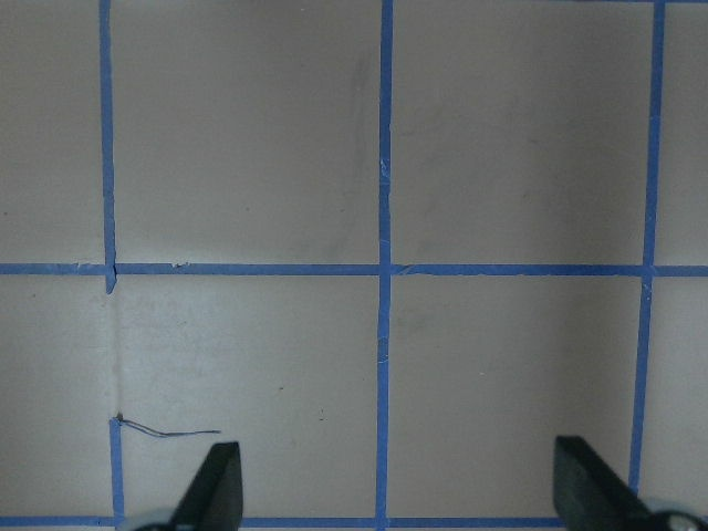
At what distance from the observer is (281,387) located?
1.568 ft

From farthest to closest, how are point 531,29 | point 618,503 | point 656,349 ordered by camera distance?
point 656,349 → point 531,29 → point 618,503

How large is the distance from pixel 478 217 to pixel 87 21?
37.9 centimetres

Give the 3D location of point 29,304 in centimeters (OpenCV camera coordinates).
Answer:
(-29.6, 3.4, 46.6)

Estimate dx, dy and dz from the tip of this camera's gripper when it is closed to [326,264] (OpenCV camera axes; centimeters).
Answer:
(-3.8, -6.0, 30.5)

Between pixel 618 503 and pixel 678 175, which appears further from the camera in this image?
pixel 678 175

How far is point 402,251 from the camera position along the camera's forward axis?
465 mm

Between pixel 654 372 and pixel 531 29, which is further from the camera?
pixel 654 372

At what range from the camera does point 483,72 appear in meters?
0.447

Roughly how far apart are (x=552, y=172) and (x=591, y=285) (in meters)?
0.110

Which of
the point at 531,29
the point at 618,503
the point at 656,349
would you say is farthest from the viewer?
the point at 656,349

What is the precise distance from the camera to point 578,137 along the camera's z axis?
0.454m

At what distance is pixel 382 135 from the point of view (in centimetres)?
45.2

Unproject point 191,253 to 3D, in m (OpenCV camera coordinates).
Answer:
(-0.147, -0.012, 0.463)

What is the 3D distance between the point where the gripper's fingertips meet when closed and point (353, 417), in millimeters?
333

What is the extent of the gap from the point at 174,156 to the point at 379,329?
240 millimetres

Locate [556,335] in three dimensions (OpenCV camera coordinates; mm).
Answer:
(186, 63, 475)

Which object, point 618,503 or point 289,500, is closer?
point 618,503

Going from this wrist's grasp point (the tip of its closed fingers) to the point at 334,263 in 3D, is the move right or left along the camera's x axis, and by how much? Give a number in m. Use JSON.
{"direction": "left", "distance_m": 0.031}

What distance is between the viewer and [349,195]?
0.458 meters

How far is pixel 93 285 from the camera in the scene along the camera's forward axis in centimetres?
46.4

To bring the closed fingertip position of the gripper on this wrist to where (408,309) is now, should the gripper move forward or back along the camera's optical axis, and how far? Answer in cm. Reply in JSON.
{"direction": "forward", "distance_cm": 31.0}

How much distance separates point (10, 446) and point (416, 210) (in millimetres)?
438

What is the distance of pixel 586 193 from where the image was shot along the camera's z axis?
0.460 metres

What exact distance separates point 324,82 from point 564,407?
37.0 cm

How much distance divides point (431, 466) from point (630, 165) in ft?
1.083

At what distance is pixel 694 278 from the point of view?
469 mm
